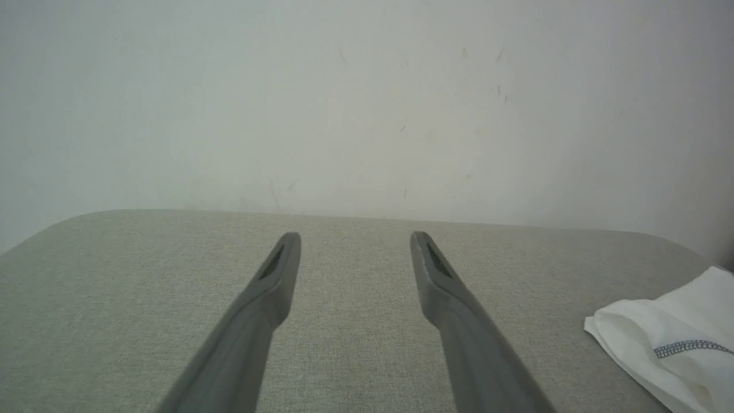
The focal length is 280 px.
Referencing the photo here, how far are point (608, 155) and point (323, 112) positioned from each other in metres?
0.60

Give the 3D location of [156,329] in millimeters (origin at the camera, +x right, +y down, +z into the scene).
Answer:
(-165, 104, 217)

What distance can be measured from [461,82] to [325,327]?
17.69 inches

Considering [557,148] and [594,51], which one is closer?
[594,51]

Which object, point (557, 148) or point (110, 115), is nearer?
point (110, 115)

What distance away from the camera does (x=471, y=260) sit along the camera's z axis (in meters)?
0.35

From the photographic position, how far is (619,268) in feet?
1.23

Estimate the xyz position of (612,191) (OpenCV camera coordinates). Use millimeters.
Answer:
(565, -13, 632)

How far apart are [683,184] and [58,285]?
113.3cm

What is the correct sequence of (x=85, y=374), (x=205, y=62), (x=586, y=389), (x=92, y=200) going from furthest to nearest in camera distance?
(x=92, y=200) > (x=205, y=62) > (x=586, y=389) > (x=85, y=374)

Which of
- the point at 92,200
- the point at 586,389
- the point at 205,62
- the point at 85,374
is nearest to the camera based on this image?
the point at 85,374

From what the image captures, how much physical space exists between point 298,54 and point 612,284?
1.771ft

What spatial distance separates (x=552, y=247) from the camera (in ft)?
1.34

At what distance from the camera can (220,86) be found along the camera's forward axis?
0.46 m

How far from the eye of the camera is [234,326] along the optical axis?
67mm

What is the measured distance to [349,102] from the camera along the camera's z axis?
49.1cm

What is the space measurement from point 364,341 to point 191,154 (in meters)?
0.46

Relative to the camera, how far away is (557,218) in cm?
65.0

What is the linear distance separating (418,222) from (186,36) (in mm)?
460

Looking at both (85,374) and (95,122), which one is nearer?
(85,374)

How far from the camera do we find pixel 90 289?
250mm

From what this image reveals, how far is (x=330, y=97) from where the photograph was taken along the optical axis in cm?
48.5

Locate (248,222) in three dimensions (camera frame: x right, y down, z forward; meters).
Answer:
(-0.163, 0.035, 0.394)
